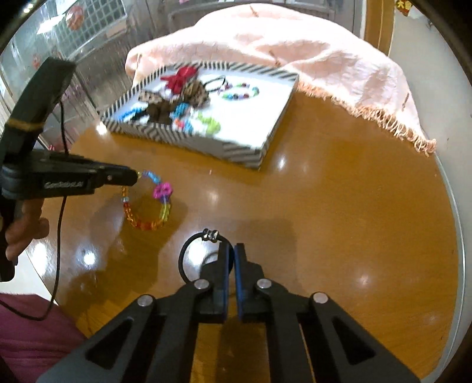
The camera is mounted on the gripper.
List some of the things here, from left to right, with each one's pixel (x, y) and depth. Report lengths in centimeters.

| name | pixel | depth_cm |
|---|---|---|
| red hair bow | [176, 82] | 30.7 |
| striped white box | [245, 140] | 22.6 |

